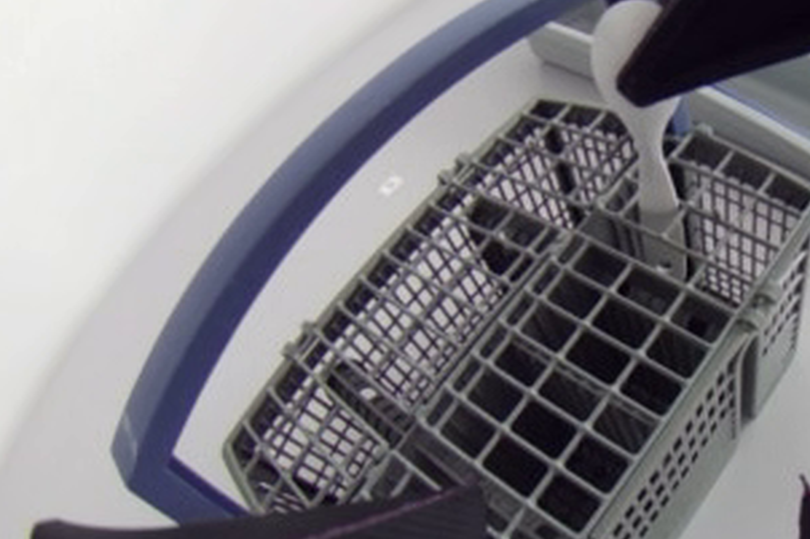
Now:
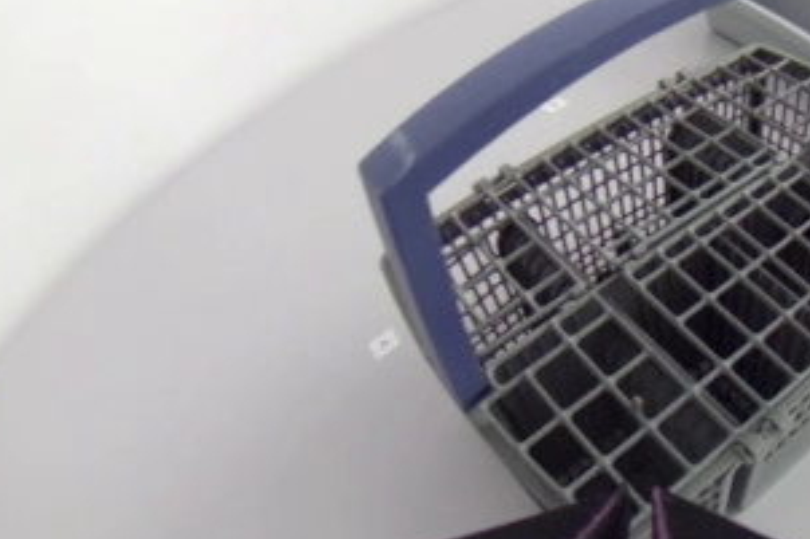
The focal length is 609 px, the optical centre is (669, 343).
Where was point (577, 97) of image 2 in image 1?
[414, 167]
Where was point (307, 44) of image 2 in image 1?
[171, 171]
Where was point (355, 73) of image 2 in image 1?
[219, 190]
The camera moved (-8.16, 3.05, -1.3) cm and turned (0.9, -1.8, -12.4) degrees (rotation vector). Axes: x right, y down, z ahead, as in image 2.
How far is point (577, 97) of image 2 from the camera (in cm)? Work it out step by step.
Match in image 1: (414, 167)
Lens distortion: too large to triangulate
Depth by eye ≈ 45.5 cm
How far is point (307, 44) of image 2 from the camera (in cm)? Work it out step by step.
Match in image 1: (171, 171)
Lens distortion: too large to triangulate
Depth by eye ≈ 49.3 cm
